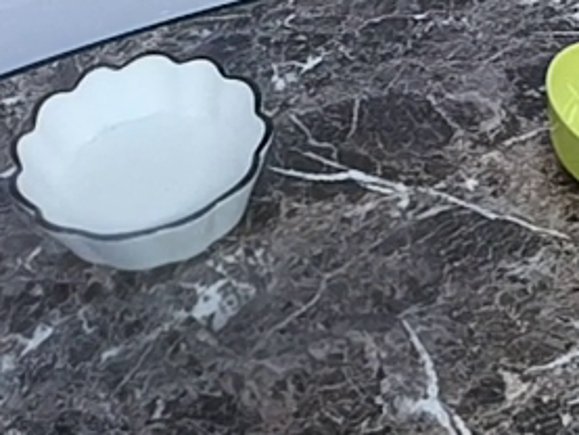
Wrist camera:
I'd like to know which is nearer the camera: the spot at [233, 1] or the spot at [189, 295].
spot at [189, 295]

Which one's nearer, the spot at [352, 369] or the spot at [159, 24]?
spot at [352, 369]

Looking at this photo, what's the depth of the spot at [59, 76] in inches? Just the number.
19.0

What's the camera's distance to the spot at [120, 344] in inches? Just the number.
13.5

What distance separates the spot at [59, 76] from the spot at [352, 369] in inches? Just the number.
11.8

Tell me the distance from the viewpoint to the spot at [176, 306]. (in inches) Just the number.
14.0

